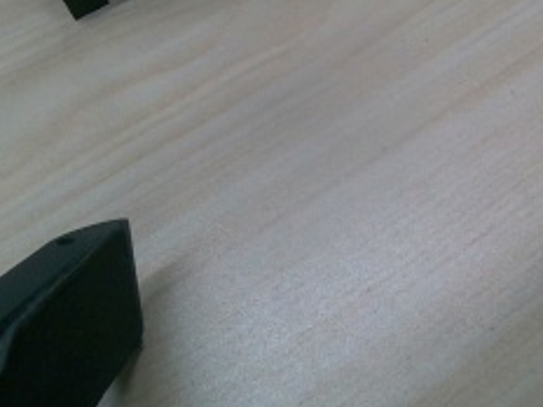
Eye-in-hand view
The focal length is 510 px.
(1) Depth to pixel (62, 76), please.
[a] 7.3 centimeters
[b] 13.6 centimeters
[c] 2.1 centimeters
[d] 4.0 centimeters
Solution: b
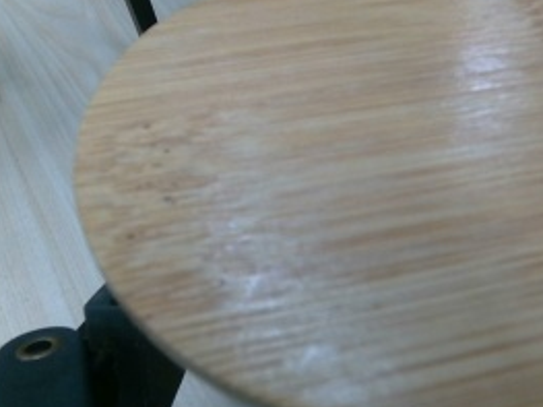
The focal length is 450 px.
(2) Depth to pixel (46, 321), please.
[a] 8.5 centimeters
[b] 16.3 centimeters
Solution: b
